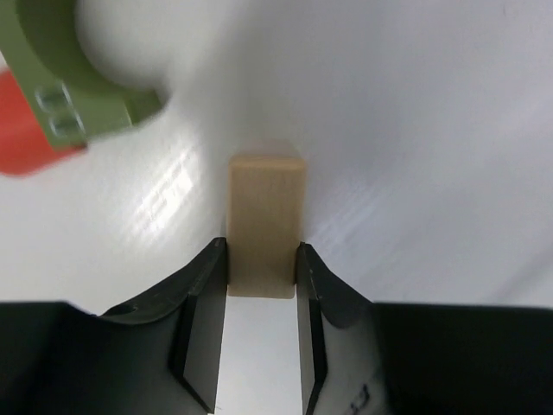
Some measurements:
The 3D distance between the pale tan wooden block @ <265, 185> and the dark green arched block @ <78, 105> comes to seven centimetres.
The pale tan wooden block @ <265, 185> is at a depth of thirteen centimetres.
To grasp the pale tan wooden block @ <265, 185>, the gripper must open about three centimetres.
